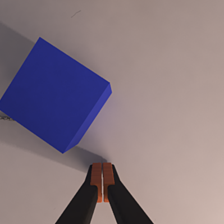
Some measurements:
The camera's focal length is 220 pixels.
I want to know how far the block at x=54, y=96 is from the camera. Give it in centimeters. Roughly 11.7 centimeters
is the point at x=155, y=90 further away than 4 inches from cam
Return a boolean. True
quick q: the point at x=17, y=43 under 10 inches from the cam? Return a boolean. True
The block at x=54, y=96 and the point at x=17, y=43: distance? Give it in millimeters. Roughly 78 millimeters
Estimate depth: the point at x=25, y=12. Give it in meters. Roughly 0.166 meters
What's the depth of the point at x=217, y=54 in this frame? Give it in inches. Roughly 6.4 inches
